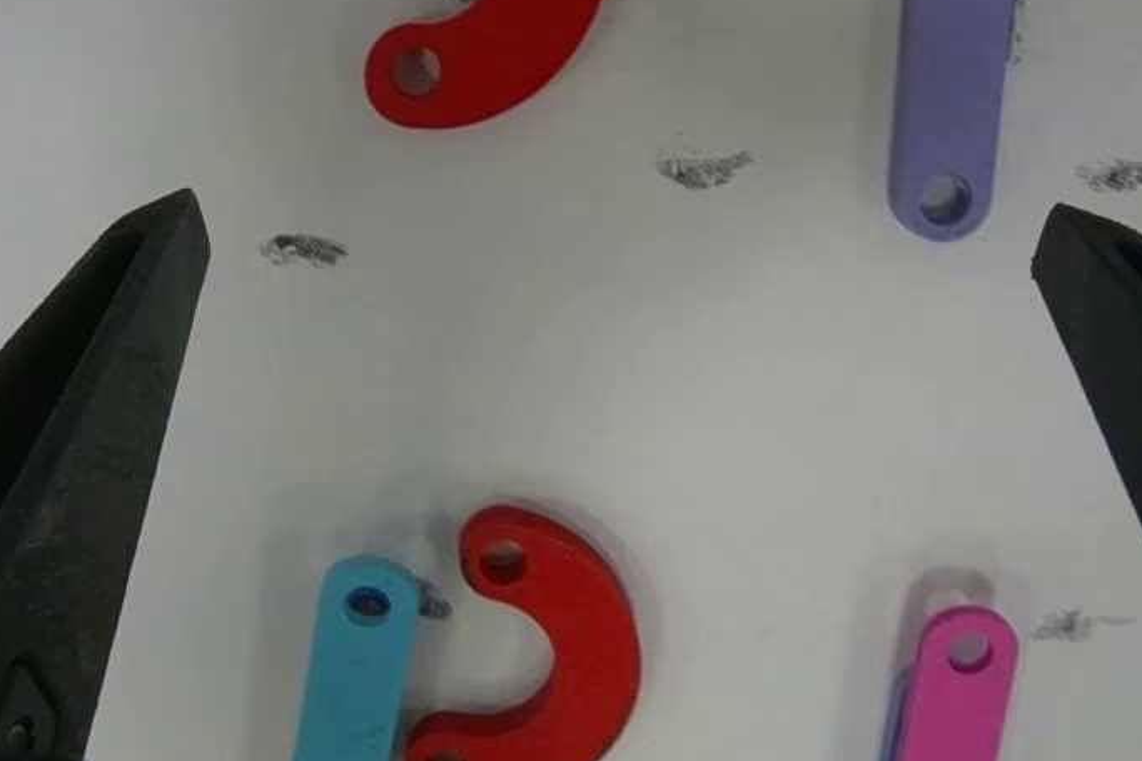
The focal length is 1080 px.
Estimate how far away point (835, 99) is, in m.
0.208
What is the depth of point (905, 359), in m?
0.218
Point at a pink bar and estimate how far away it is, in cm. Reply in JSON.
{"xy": [954, 718], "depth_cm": 22.2}
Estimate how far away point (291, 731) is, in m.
0.236
